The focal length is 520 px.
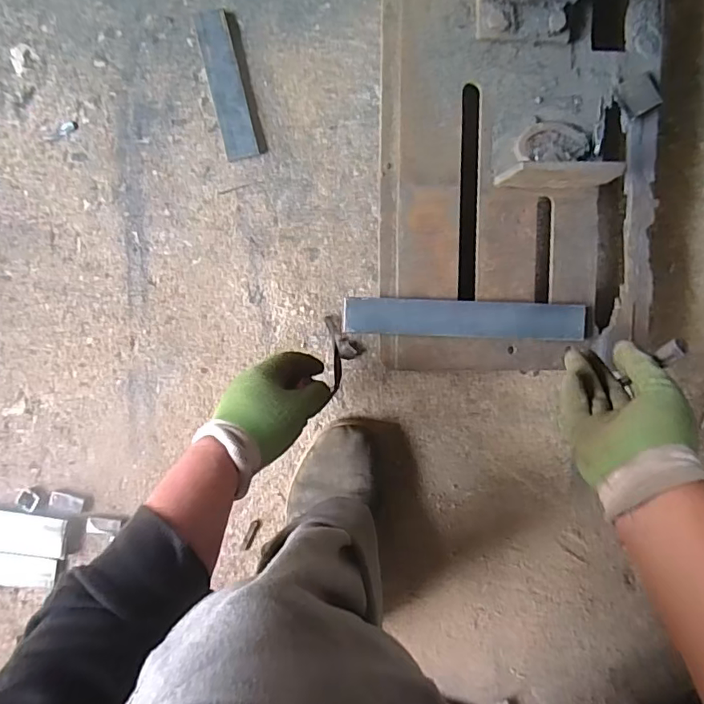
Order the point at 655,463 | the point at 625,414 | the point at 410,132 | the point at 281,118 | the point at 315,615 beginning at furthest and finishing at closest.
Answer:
the point at 281,118, the point at 410,132, the point at 625,414, the point at 655,463, the point at 315,615

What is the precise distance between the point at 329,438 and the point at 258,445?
0.558 ft

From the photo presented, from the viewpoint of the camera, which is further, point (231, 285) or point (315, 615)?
point (231, 285)

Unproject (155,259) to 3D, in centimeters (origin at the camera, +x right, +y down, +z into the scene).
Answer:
(-23.4, -11.1, 61.9)

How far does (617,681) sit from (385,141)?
71.8cm

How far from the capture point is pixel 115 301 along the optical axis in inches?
24.40

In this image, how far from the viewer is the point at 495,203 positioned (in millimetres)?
565

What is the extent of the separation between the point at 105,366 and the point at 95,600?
34.0 centimetres

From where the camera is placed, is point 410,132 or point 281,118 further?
point 281,118

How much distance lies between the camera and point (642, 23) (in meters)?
0.55

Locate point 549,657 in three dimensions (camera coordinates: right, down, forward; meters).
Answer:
(0.250, 0.386, 0.657)

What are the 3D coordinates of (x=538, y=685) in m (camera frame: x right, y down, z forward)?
(0.237, 0.423, 0.659)

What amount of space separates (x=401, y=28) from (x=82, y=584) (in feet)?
1.92

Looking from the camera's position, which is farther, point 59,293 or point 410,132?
point 59,293

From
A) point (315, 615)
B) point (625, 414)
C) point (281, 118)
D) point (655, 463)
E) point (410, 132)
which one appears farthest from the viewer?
point (281, 118)

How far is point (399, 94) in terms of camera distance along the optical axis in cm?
55.3

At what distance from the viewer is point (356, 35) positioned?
608 millimetres

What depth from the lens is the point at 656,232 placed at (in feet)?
2.12

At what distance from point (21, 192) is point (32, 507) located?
0.37 meters

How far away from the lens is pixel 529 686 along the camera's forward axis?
2.158ft

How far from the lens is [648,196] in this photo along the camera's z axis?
0.57m

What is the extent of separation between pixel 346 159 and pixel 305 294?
6.67 inches

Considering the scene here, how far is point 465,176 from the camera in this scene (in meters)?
0.56
